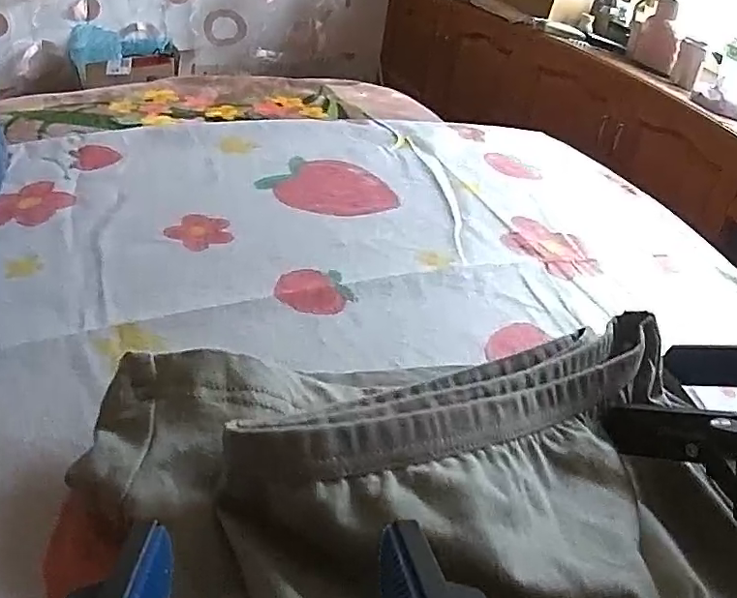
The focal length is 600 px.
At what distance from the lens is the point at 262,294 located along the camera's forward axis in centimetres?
25.1

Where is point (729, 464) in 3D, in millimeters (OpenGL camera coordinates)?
(118, -47, -161)

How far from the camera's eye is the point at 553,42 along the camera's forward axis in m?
1.54

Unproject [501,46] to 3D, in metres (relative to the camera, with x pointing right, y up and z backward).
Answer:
(0.431, 0.792, -1.717)

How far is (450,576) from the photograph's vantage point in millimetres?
125

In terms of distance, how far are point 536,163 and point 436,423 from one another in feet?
1.19

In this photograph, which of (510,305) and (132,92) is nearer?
(510,305)

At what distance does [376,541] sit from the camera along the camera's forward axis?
0.13m

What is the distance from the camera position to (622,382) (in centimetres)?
20.5

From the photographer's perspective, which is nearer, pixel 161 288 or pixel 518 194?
pixel 161 288

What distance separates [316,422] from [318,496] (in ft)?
0.06

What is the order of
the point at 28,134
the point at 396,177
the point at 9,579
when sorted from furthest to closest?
1. the point at 28,134
2. the point at 396,177
3. the point at 9,579

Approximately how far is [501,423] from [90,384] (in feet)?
0.45

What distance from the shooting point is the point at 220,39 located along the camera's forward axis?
1885mm

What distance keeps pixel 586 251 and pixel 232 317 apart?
0.751 feet

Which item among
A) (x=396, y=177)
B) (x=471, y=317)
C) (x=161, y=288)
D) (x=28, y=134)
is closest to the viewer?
(x=161, y=288)

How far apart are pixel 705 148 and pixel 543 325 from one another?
124.2 centimetres

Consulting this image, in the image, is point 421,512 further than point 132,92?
No

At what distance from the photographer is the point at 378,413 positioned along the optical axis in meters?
0.15

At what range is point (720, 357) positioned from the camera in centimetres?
23.3

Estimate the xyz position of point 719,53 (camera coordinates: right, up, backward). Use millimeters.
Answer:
(1013, 725, -1379)

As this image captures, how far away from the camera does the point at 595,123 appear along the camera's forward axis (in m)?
1.49

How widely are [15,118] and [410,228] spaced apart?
1.10 m
